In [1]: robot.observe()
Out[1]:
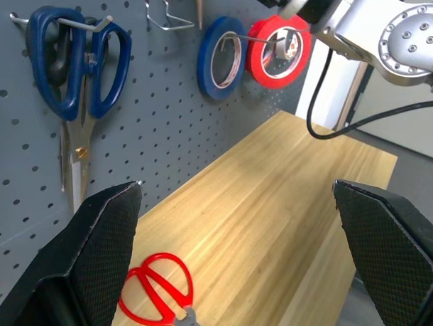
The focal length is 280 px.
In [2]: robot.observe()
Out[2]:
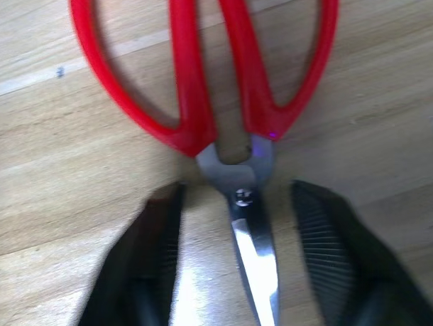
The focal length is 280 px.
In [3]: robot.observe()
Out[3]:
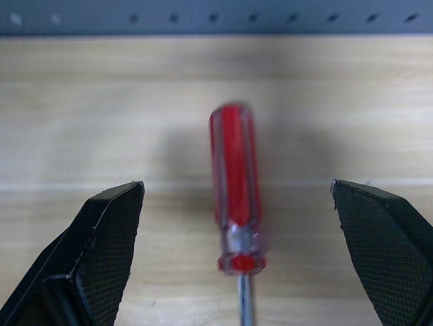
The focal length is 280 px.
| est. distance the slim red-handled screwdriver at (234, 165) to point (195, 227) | 4 cm |
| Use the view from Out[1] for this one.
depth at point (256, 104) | 57 cm |
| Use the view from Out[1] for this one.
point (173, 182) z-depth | 44 cm |
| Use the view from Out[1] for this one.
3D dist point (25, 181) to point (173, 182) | 22 cm |
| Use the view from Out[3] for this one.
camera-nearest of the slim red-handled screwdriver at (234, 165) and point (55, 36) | the slim red-handled screwdriver at (234, 165) |
